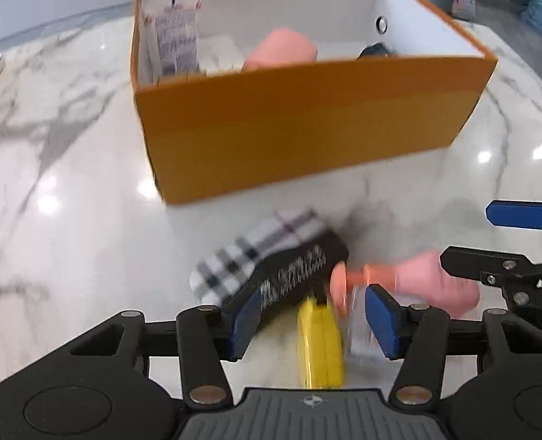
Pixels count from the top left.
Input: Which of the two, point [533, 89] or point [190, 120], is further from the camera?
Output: point [533, 89]
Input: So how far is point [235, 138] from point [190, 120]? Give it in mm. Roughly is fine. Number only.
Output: 36
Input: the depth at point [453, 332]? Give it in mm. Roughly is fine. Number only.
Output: 87
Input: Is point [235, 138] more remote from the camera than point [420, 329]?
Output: yes
